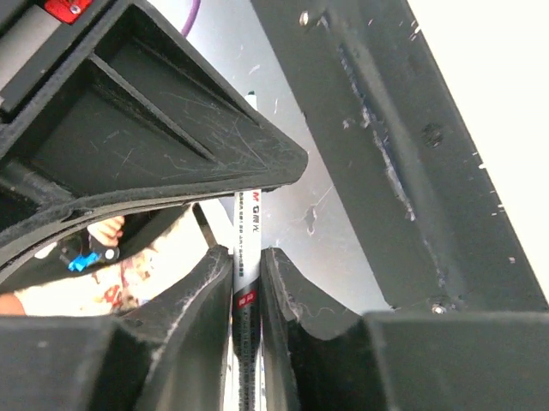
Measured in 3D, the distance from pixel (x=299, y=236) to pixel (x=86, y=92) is 33.3 cm.
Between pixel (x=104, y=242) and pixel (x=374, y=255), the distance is 64.6 cm.
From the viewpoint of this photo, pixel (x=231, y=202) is 55.7 cm away.
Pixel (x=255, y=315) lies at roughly 12.6 cm from the camera.
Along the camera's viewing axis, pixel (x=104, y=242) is 78.3 cm out.
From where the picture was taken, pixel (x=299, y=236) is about 42.3 cm away.
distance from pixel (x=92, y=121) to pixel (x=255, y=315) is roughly 8.2 cm
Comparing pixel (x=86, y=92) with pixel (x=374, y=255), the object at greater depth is pixel (x=374, y=255).
